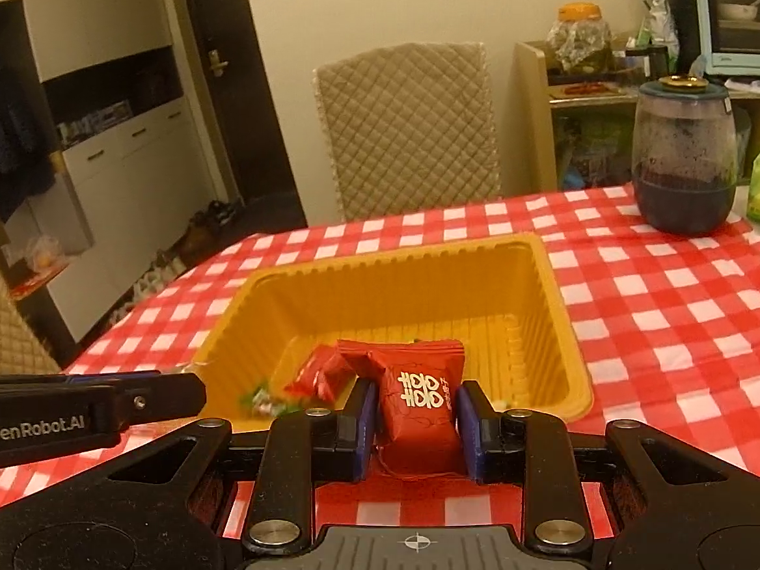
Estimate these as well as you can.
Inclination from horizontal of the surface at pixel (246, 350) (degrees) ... 75
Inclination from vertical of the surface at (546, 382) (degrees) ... 16
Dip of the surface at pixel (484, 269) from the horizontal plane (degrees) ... 74
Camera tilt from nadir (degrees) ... 60
